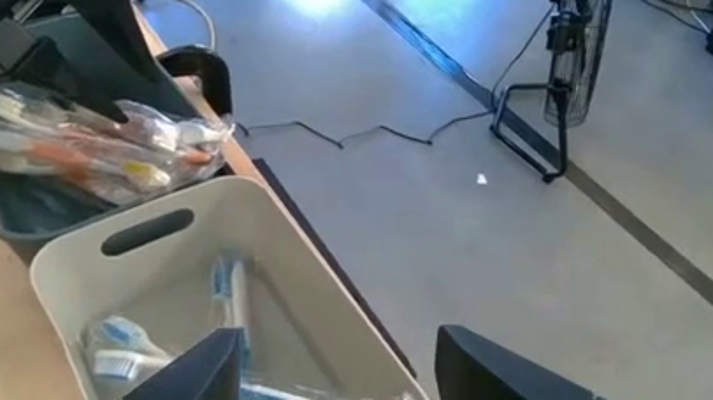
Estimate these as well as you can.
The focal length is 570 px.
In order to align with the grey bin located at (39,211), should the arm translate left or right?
left
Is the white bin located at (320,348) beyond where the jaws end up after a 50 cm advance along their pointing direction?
no
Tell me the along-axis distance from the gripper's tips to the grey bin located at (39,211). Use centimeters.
29.7
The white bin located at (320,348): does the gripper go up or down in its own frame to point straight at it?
down
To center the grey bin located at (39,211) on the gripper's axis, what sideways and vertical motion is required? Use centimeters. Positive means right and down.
(-19.6, 6.3)
